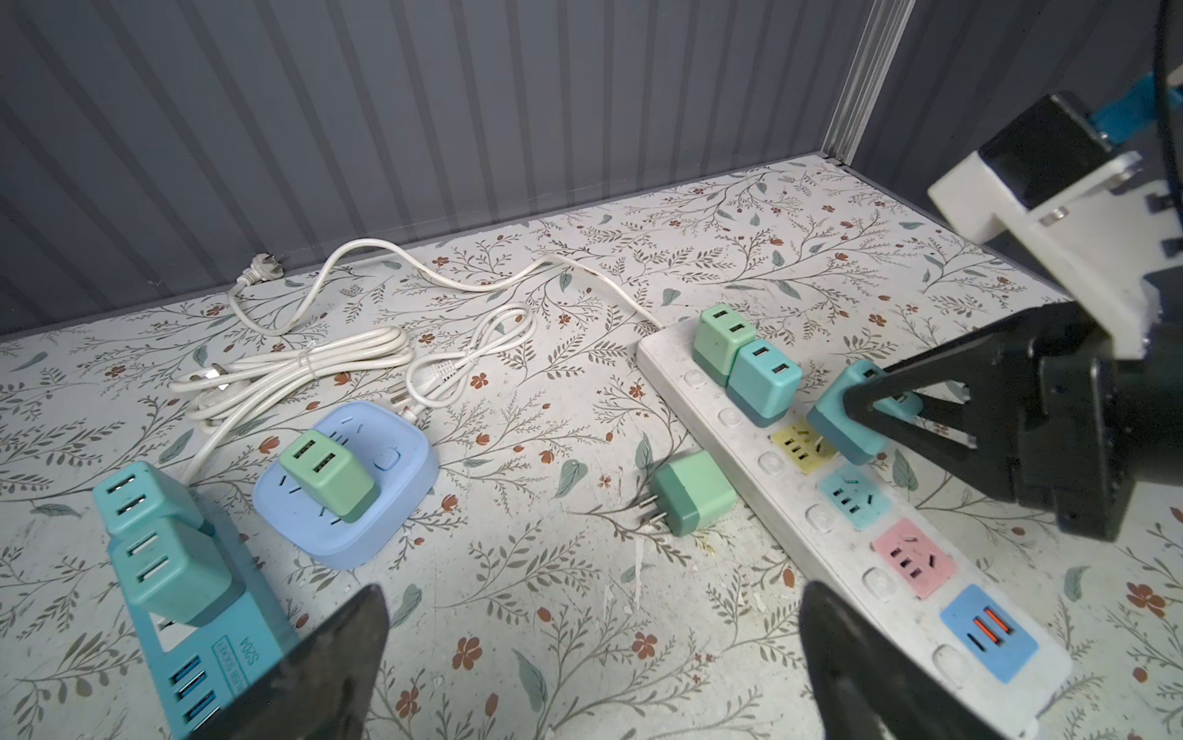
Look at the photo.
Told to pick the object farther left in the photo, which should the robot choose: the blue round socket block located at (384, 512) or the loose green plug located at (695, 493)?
the blue round socket block
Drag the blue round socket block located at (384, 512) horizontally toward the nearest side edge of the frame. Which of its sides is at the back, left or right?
right
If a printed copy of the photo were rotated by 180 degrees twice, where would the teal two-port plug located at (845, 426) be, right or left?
right
